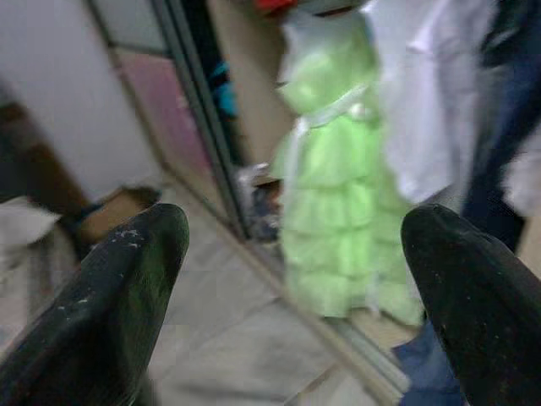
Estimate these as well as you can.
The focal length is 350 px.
What is the distance between the camera and the green dress near (338, 211)? A rough figure will do. Say it as you would aloud. Answer: seventy centimetres
Based on this photo, what's the distance between the spot at pixel (300, 158) and the green dress near (338, 211)? A rough figure will do. Say it as you would aloud. Answer: fourteen centimetres
Determine whether the spot at pixel (346, 324) is located at a distance greater than 40 centimetres from the camera. Answer: yes
Distance of the spot at pixel (328, 153) from the lens? A rough figure will do. Say it as you would aloud. Answer: sixty-eight centimetres
distance the spot at pixel (328, 153) and the spot at pixel (177, 222)
A rough figure will do. Say it as you would aloud. Answer: sixty-one centimetres
What depth would a depth sensor at the camera report for the spot at pixel (259, 267)? A rough figure will do. Say it as you would aloud. Answer: one hundred ten centimetres
Which object lies further away from the lens, the spot at pixel (254, 49) or the spot at pixel (177, 222)? Answer: the spot at pixel (254, 49)
